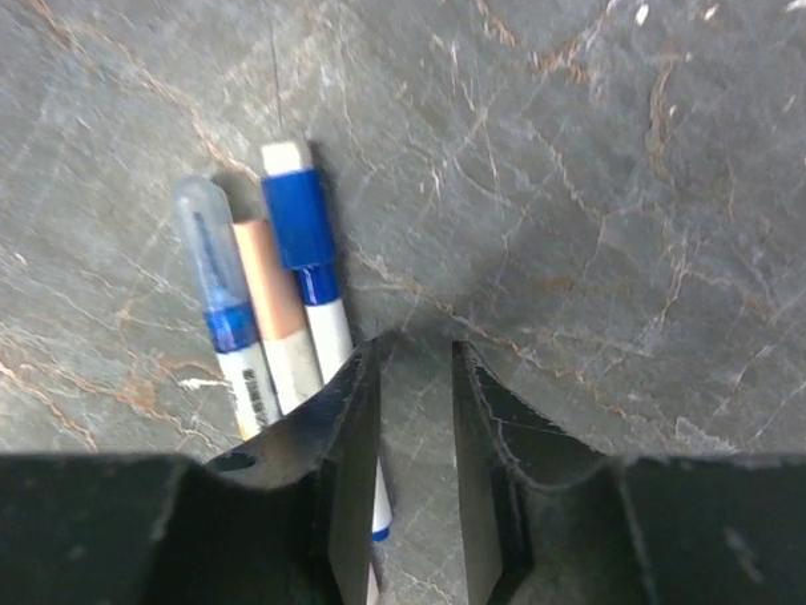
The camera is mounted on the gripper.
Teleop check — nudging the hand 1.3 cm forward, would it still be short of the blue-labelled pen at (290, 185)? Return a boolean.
True
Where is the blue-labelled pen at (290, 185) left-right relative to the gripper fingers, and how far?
About 3.0 cm left, I think.
